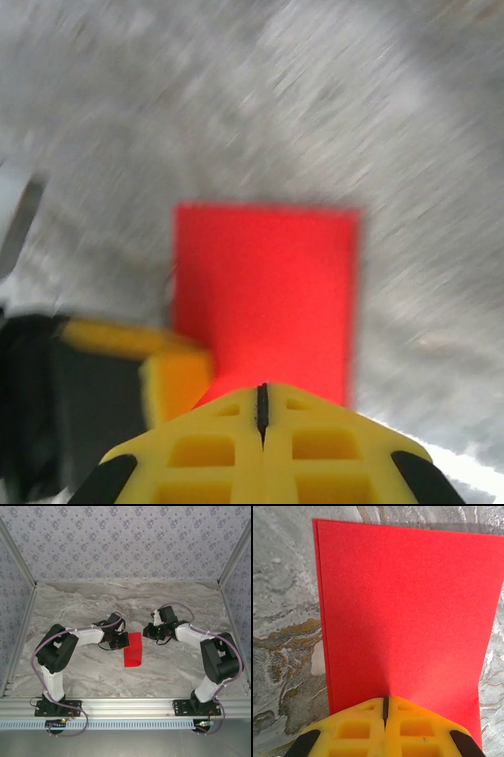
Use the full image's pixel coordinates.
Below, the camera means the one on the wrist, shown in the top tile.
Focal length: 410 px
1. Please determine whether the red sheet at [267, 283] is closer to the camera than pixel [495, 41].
no
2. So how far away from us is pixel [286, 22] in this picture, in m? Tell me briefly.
Pixel [286, 22] sits 0.148 m from the camera.
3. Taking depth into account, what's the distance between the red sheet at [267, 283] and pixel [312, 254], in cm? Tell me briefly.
The straight-line distance between the red sheet at [267, 283] and pixel [312, 254] is 2.4 cm.
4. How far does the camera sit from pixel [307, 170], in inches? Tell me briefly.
Seen from the camera, pixel [307, 170] lies at a depth of 5.8 in.
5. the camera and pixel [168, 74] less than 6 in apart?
no
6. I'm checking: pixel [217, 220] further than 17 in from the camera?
no
